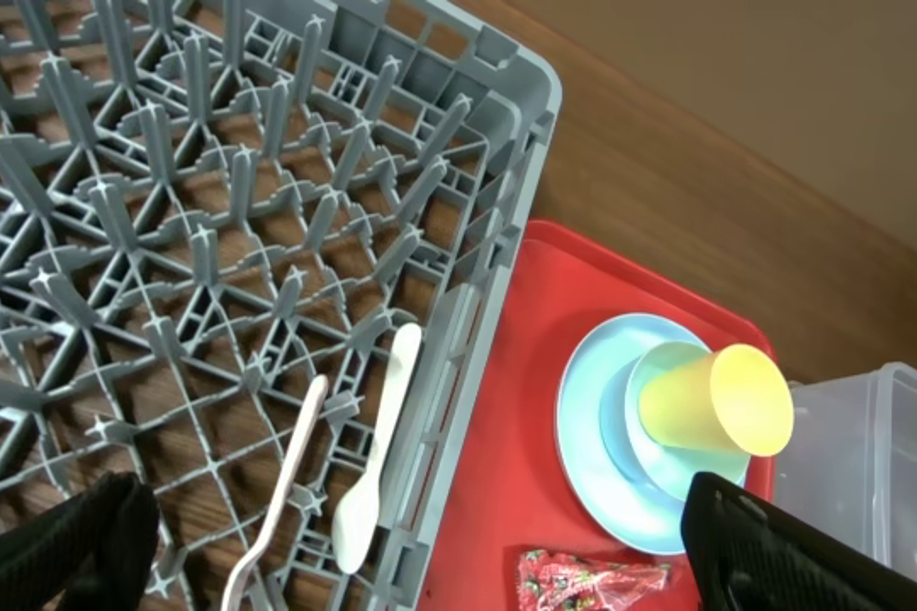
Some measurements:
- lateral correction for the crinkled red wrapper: 0.10 m to the right
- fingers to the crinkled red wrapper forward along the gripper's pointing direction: 0.19 m
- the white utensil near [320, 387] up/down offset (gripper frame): 0.12 m down
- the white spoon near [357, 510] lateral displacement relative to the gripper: 0.04 m to the left
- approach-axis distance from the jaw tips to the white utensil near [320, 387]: 0.21 m
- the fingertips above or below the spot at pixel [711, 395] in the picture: below
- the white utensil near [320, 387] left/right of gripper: left
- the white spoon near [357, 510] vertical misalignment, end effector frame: 0.18 m down
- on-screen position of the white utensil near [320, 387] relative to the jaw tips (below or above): above
